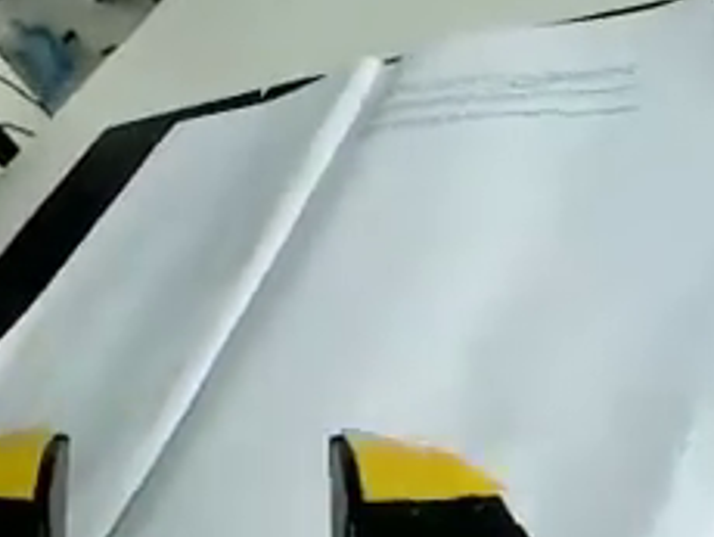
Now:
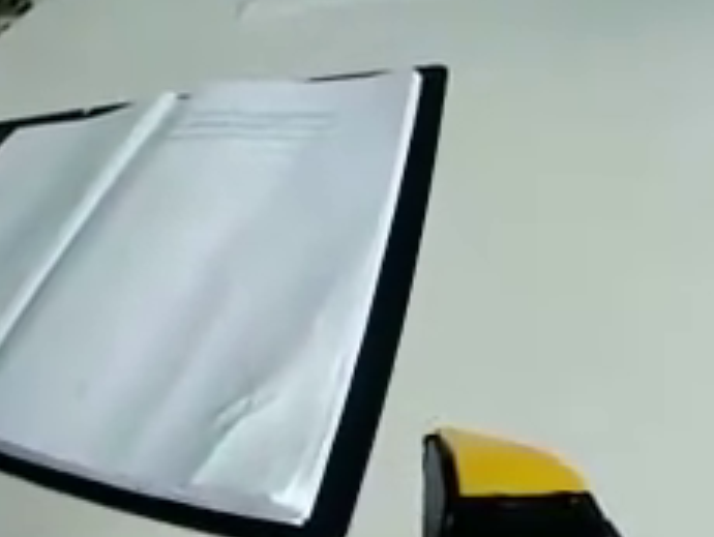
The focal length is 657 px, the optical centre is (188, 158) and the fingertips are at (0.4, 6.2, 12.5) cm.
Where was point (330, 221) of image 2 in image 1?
[670, 217]
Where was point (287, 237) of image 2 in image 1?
[610, 246]
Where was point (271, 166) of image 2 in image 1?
[558, 148]
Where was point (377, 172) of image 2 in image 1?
out of view
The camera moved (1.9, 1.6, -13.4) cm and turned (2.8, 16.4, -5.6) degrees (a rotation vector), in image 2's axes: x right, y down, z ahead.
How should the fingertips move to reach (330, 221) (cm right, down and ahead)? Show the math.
Same point in image 1: (670, 217)
Lens distortion: too large to triangulate
Depth by eye: about 31.8 cm
Right of the camera = (x - centre x) * depth / focal length = (330 - 188) * 31.8 / 657 = 6.9 cm
Down from the camera = (y - centre y) * depth / focal length = (221 - 158) * 31.8 / 657 = 3.0 cm
From the fingertips = (right, down, depth) - fingertips = (6.9, 3.0, 31.8) - (0.4, 6.2, 12.5) = (6.5, -3.2, 19.3) cm
Between the fingers? no
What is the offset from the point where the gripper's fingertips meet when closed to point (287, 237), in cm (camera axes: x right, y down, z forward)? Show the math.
Same point in image 1: (610, 246)
Lens distortion: too large to triangulate
Depth by eye: about 32.0 cm
Right of the camera = (x - centre x) * depth / focal length = (287 - 188) * 32.0 / 657 = 4.8 cm
Down from the camera = (y - centre y) * depth / focal length = (237 - 158) * 32.0 / 657 = 3.8 cm
From the fingertips = (right, down, depth) - fingertips = (4.8, 3.8, 32.0) - (0.4, 6.2, 12.5) = (4.4, -2.4, 19.5) cm
Between the fingers? no
